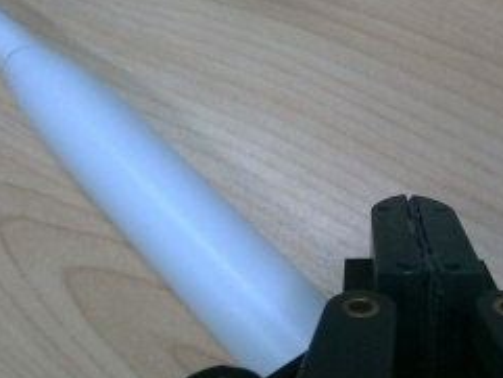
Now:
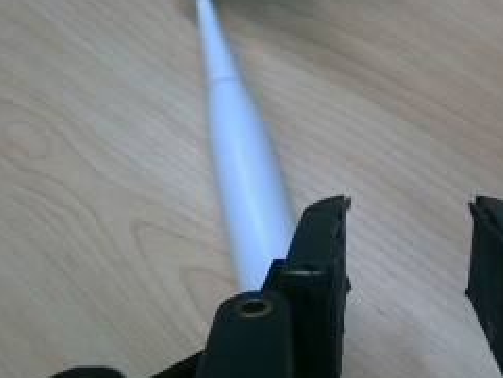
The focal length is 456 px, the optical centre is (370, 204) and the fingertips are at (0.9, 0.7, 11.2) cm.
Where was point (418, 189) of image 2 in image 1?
[368, 129]
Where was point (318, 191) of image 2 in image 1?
[237, 148]
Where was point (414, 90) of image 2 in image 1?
[353, 8]
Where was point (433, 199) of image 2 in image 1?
[388, 139]
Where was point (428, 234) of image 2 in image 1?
[386, 185]
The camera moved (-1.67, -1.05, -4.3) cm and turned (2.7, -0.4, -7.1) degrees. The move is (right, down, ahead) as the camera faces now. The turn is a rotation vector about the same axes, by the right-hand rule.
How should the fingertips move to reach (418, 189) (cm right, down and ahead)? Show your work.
Match in image 1: (368, 129)
Lens distortion: small
Without the rotation = (368, 129) rotated by (-2.7, 0.4, 7.1) degrees = (379, 151)
Disparity in x = 379 − 418 = -39 px
Pixels from centre = 379 − 370 = 9 px
Depth = (focal length × move right − pixels from centre × move ahead) / disparity = (456 × (-1.67) − 9 × (-4.3)) / (-39) = (-761.52 − (-38.7)) / (-39) = -722.82 / (-39) = 18.5 cm
Right of the camera = (x − centre x) × depth / focal length = (418 − 370) × 18.5 / 456 = 1.9 cm
Down from the camera = (y − centre y) × depth / focal length = (189 − 204) × 18.5 / 456 = -0.6 cm
Offset = (right, down, depth) − fingertips = (1.9, -0.6, 18.5) − (0.9, 0.7, 11.2) = (1.0, -1.3, 7.3) cm
Would the fingertips close on that exact spot? no
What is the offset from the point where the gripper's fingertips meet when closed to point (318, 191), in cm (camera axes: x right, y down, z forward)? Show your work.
Match in image 1: (237, 148)
Lens distortion: small
Without the rotation = (237, 148) rotated by (-2.7, 0.4, 7.1) degrees = (248, 154)
Disparity in x = 248 − 318 = -70 px
Pixels from centre = 248 − 370 = -122 px
Depth = (focal length × move right − pixels from centre × move ahead) / disparity = (456 × (-1.67) − (-122) × (-4.3)) / (-70) = (-761.52 − 524.6) / (-70) = -1286.12 / (-70) = 18.4 cm
Right of the camera = (x − centre x) × depth / focal length = (318 − 370) × 18.4 / 456 = -2.1 cm
Down from the camera = (y − centre y) × depth / focal length = (191 − 204) × 18.4 / 456 = -0.5 cm
Offset = (right, down, depth) − fingertips = (-2.1, -0.5, 18.4) − (0.9, 0.7, 11.2) = (-3.0, -1.2, 7.2) cm
Would the fingertips close on that exact spot? no
